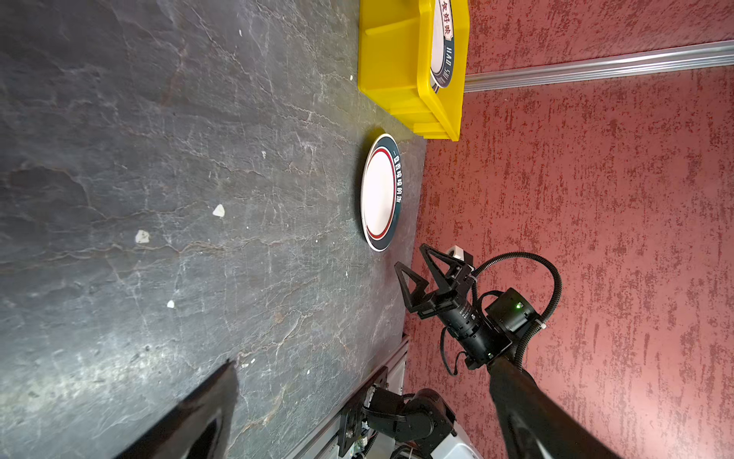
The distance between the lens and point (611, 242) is 61.5 cm.
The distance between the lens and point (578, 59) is 65.7 cm.
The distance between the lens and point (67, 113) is 11.5 cm.
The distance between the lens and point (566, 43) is 61.4 cm.
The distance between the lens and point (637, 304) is 58.4 cm.
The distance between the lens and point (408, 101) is 36.2 cm.
